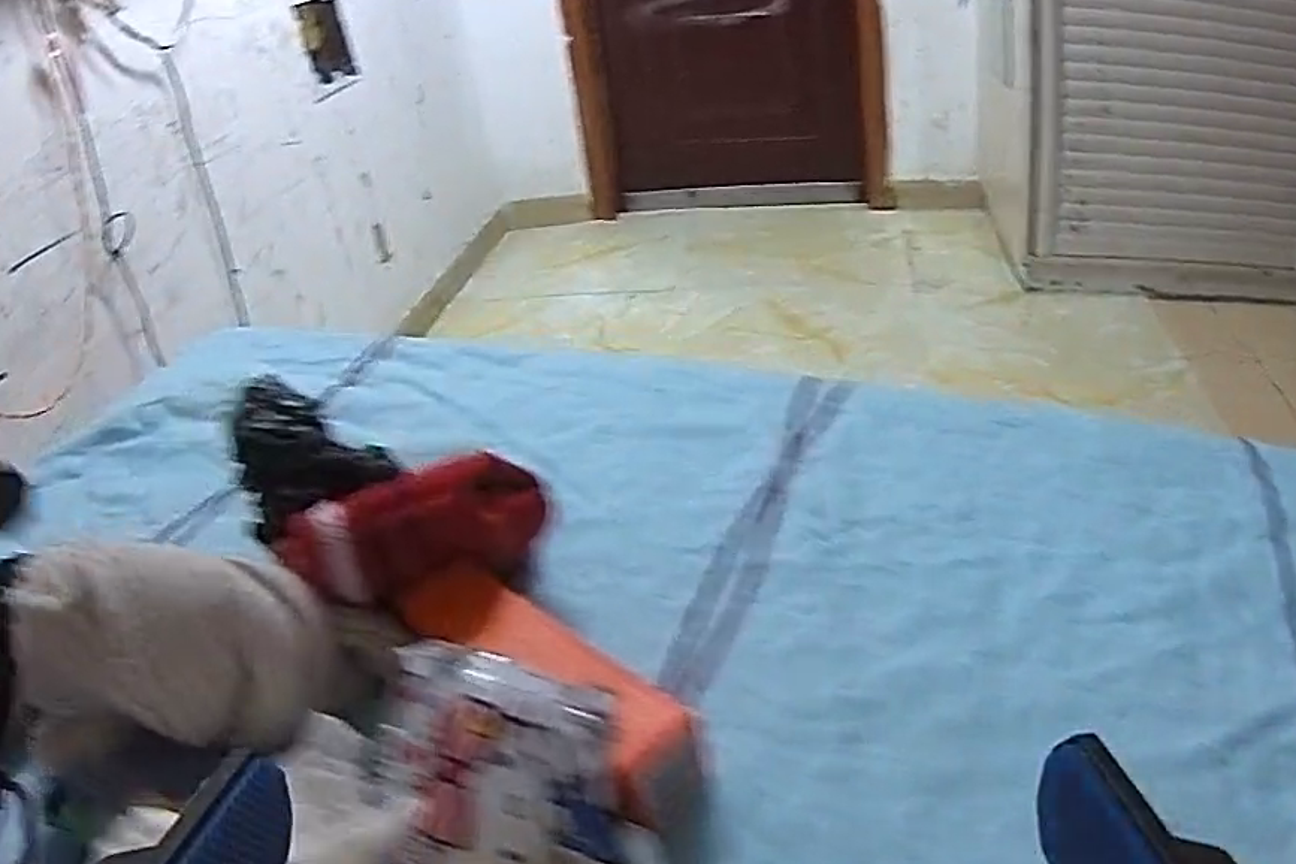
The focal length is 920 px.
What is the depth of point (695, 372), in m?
0.356
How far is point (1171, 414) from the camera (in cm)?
156.1
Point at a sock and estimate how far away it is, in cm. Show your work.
Position in the image: (473, 508)
Edge pixels: (402, 475), (422, 578)
Span in pixels = sqrt((422 - 402)**2 + (578 - 475)**2) = 105 px
Physical span ~ 2.7 cm
Distance from the camera = focal length * physical span / span in pixels = 920 * 2.7 / 105 = 23.7 cm
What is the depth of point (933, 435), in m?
0.307
